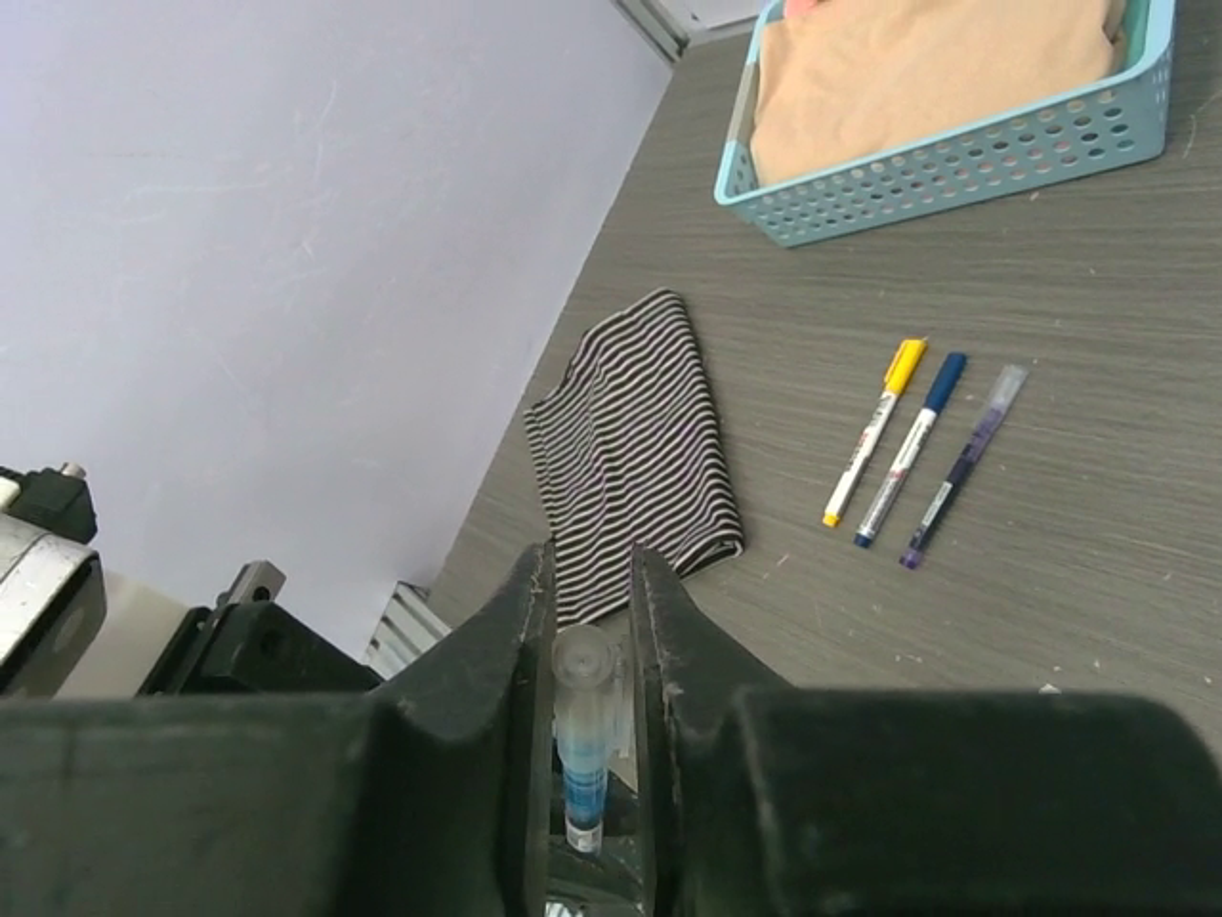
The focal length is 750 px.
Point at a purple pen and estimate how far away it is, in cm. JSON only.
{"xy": [1012, 377], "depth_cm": 45.9}
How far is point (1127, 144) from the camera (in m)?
0.441
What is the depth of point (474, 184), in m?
0.808
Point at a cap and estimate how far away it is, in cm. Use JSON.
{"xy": [909, 352], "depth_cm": 50.9}
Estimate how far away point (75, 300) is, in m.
0.625
